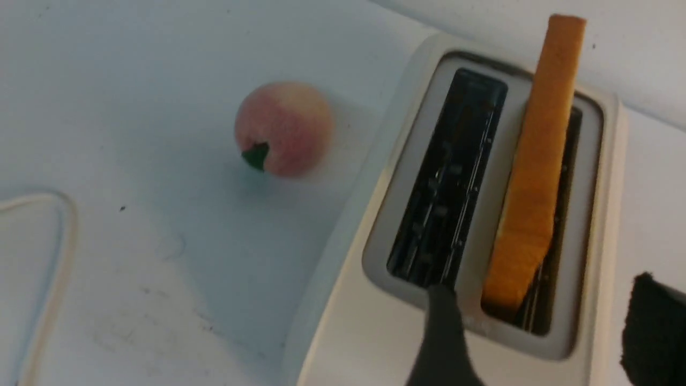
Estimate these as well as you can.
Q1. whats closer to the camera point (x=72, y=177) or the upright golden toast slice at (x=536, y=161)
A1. upright golden toast slice at (x=536, y=161)

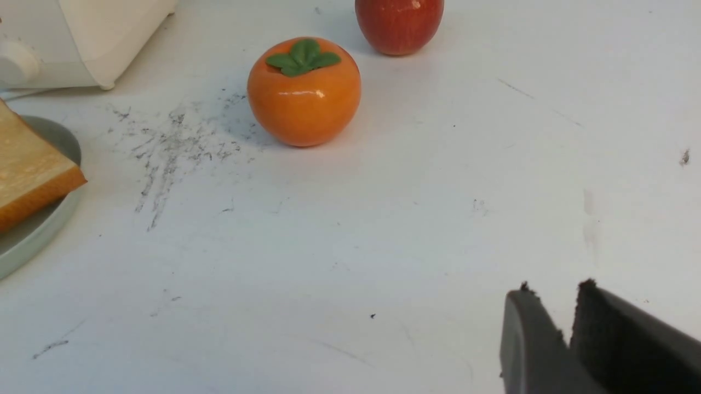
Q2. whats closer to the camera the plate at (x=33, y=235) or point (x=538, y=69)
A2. plate at (x=33, y=235)

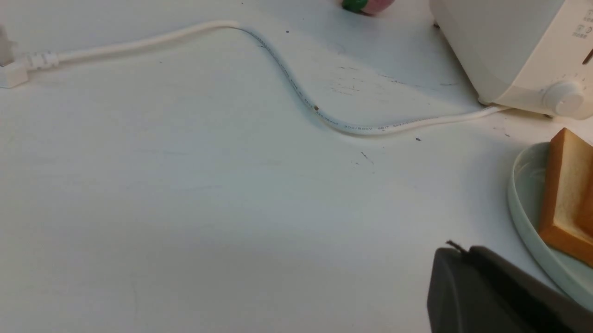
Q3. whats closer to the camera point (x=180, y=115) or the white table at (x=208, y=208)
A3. white table at (x=208, y=208)

